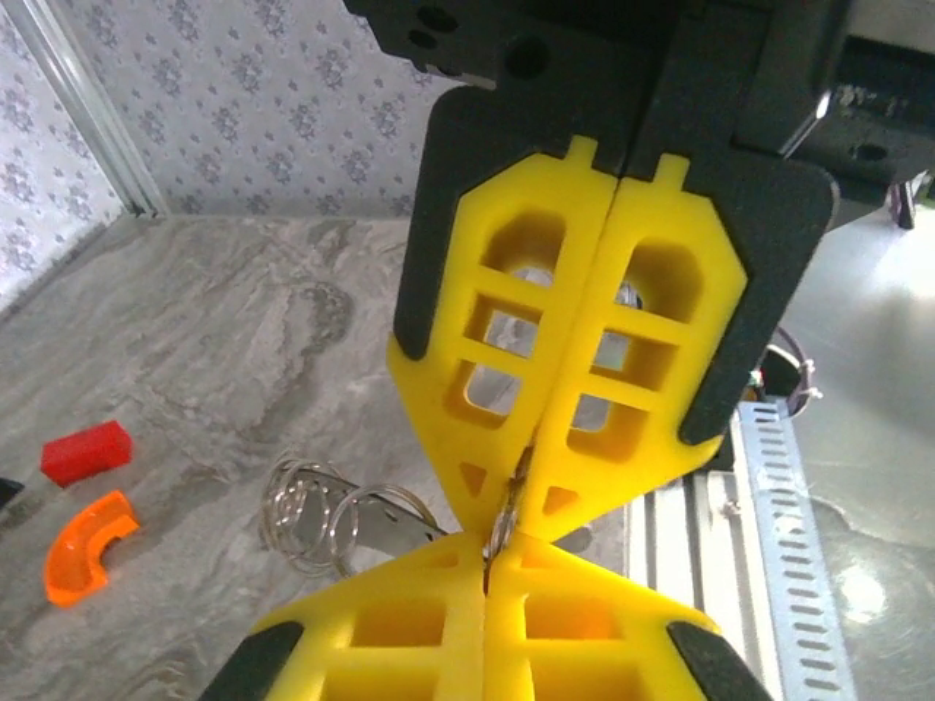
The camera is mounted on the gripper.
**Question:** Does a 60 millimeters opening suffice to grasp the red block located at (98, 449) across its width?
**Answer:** yes

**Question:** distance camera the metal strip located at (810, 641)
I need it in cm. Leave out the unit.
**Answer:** 35.2

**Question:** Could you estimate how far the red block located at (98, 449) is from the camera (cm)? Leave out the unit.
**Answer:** 48.4

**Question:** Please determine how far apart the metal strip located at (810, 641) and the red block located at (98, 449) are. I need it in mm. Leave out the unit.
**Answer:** 554

